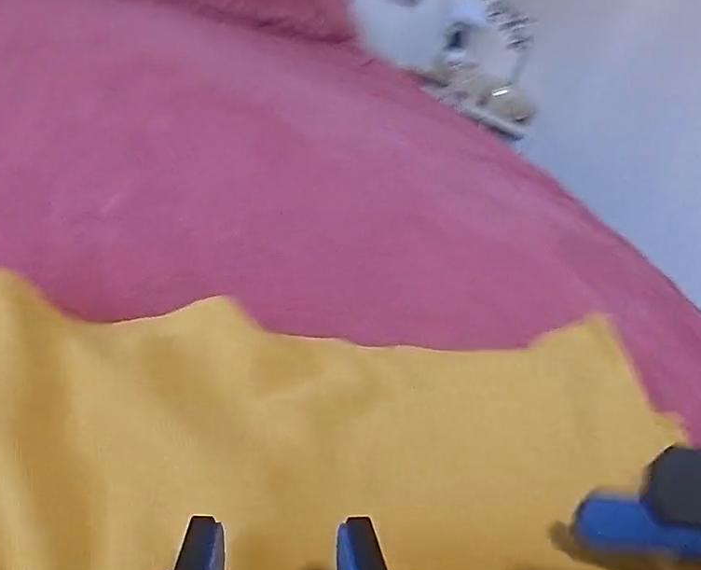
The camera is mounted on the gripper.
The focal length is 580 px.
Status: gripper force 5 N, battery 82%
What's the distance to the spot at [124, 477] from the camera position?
13.1 cm
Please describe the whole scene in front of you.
A yellow cloth with an uneven edge lies across the lower part of the view, on top of a large pink surface that looks like fabric. The tips of two dark and blue gripper fingers show at the bottom, and another blue and black object is at the lower right. At the upper right, beyond the pink surface, there is a pale bluish area with some blurry, cluttered items.
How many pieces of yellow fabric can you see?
I can see one piece of yellow fabric.
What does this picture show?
It shows a yellow cloth lying on a pink surface, with two gripper fingertips at the bottom edge and a blue and black object at the lower right.
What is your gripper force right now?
My gripper force is 5 N.
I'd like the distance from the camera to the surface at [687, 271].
115.8 cm
